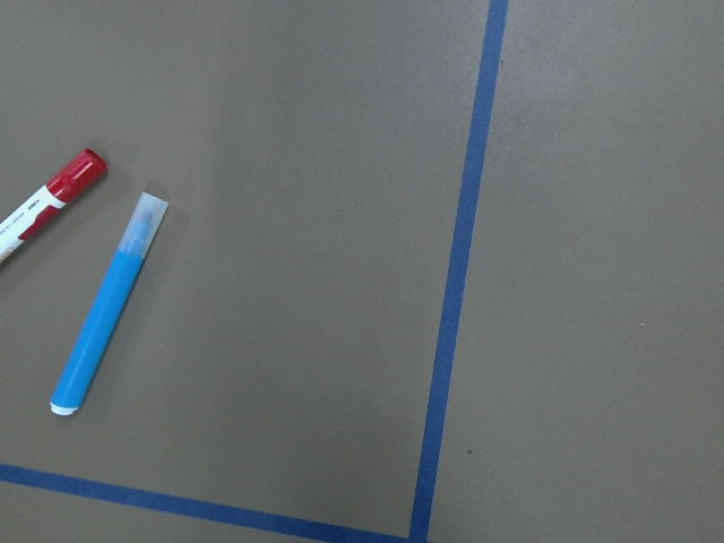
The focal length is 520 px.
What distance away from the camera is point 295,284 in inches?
11.53

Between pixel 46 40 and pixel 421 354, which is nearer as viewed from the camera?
pixel 421 354

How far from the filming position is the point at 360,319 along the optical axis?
0.950 ft

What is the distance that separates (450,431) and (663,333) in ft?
0.409

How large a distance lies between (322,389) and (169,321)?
3.78 inches

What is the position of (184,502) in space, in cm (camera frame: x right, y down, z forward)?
(-10.0, 13.2, 29.4)

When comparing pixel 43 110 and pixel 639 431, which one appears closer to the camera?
pixel 639 431

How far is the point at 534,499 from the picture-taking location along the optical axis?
0.917ft

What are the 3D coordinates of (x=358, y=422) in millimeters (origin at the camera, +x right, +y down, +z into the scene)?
(-2, 84, 288)

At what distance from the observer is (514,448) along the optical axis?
281 millimetres

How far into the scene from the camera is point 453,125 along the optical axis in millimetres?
289

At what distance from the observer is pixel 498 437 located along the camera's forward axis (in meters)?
0.282

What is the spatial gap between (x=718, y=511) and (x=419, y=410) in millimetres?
165

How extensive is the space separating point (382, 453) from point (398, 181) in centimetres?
15.0

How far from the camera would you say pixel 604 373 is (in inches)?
10.98

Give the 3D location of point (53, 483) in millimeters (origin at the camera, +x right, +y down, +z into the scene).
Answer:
(-178, 124, 300)

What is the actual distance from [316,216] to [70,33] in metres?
0.184

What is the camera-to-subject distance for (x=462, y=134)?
28.9cm

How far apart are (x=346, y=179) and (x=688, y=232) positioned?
18.6 centimetres

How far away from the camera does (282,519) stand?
0.950 feet

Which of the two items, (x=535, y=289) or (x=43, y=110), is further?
(x=43, y=110)
